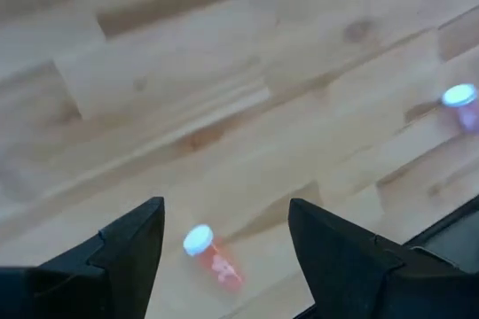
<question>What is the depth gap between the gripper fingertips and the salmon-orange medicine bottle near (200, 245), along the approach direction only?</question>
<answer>114 mm.</answer>
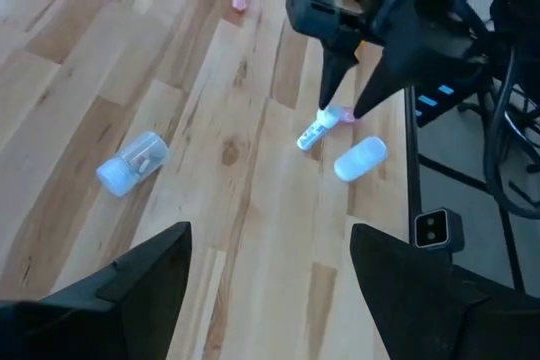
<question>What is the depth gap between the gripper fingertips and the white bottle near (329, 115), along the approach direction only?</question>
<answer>258 mm.</answer>
